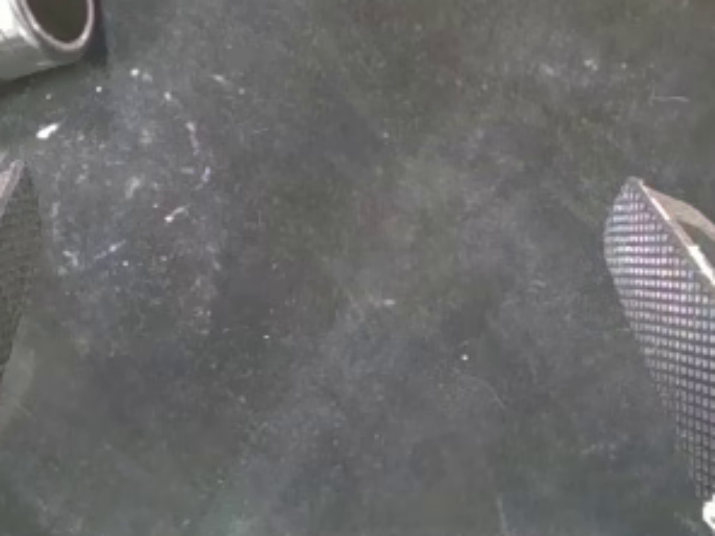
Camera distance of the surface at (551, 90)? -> roughly 254 millimetres
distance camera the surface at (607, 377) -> roughly 261 millimetres
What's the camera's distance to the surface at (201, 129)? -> roughly 267 millimetres
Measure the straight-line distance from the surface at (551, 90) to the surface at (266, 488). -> roughly 164 millimetres
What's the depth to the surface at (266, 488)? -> roughly 275 millimetres
